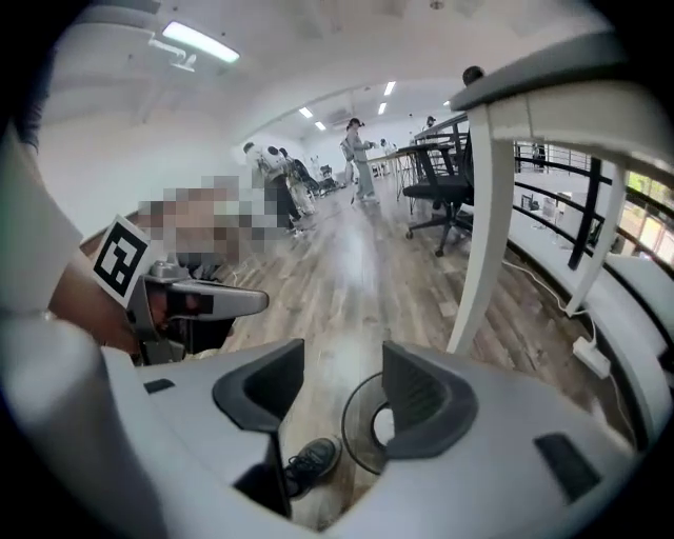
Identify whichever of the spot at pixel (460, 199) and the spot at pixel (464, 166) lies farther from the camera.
the spot at pixel (460, 199)
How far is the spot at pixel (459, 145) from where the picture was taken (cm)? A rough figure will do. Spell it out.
one hundred twenty centimetres
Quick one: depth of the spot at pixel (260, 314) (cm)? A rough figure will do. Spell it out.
one hundred four centimetres
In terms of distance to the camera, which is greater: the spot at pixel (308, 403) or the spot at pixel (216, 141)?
the spot at pixel (216, 141)
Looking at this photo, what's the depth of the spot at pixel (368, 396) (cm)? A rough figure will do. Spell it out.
forty-nine centimetres
